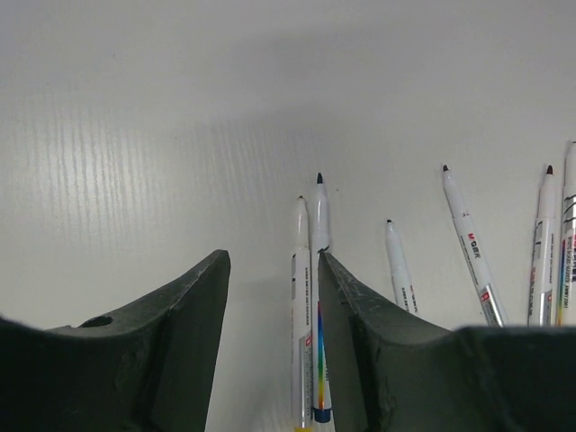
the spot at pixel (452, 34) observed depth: 231 mm
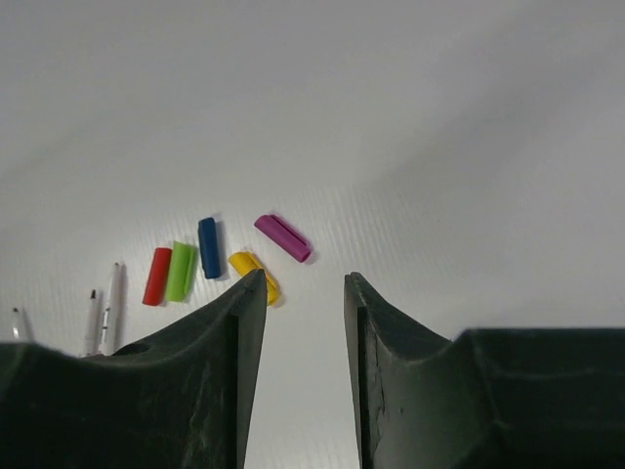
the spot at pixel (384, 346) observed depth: 73 mm
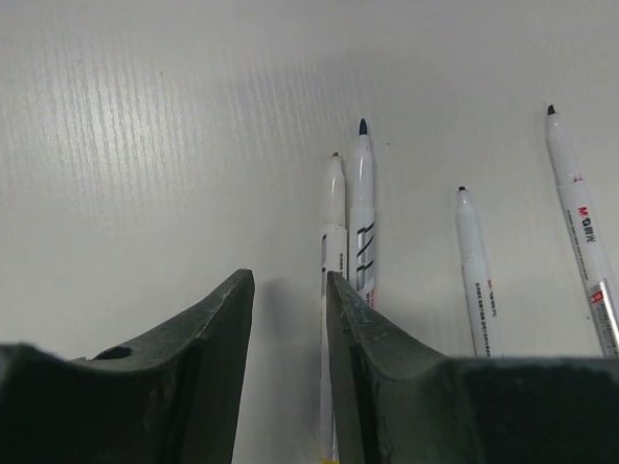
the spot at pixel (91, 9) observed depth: 161 mm
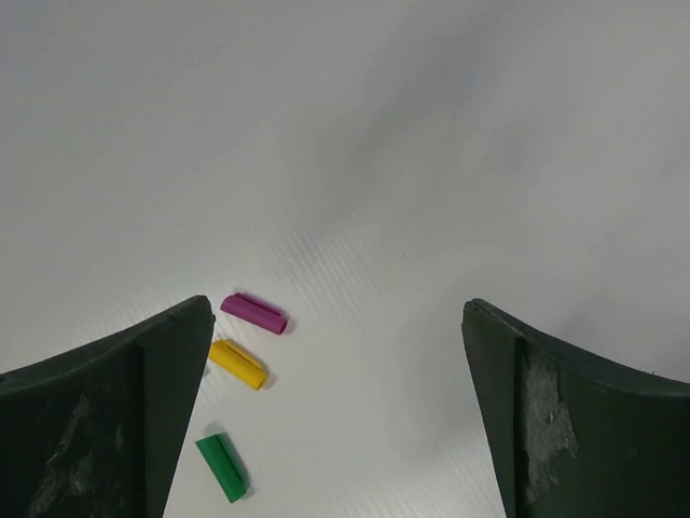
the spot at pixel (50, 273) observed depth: 298 mm
